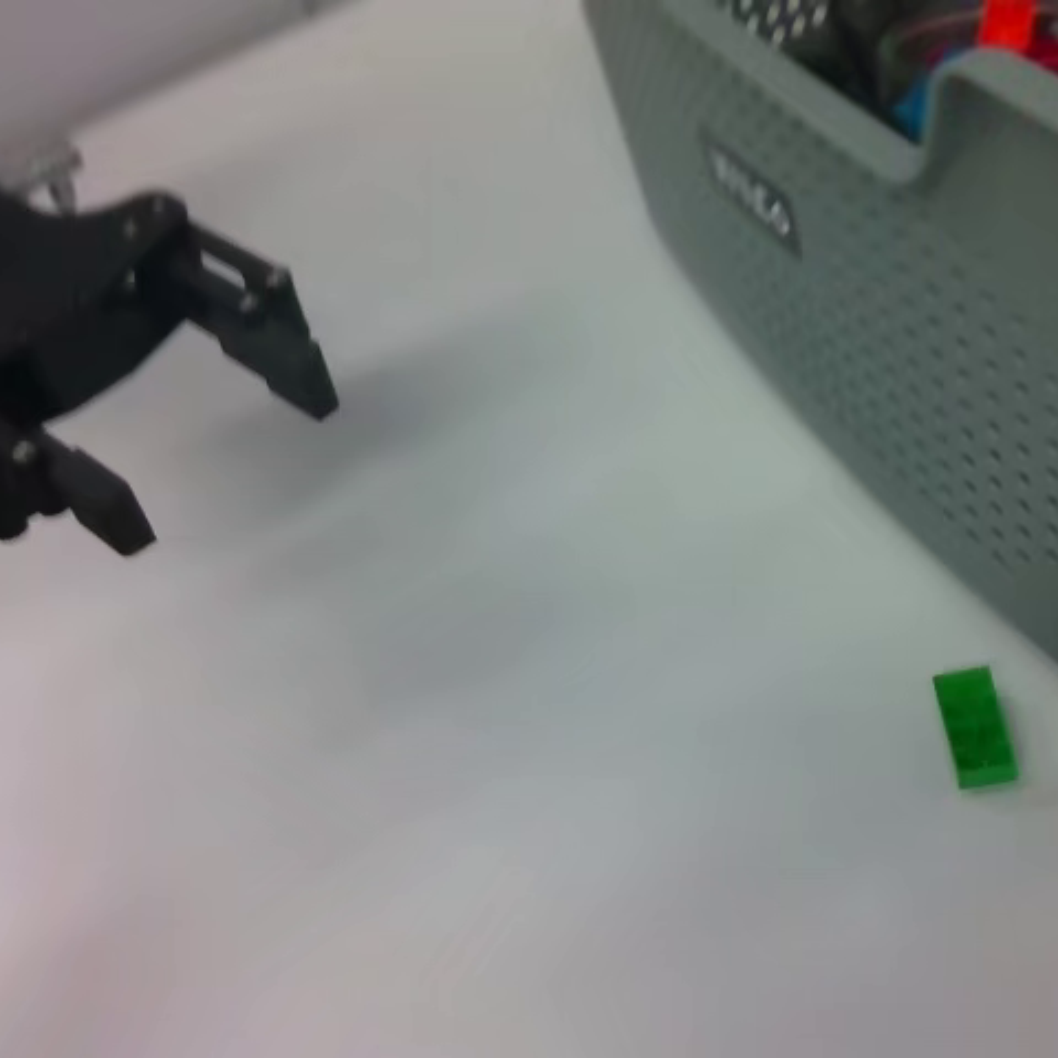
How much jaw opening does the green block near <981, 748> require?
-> 1.5 centimeters
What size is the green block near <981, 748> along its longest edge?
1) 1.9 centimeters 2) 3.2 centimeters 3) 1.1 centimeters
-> 2)
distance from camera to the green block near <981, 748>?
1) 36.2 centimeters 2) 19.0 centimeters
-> 1)
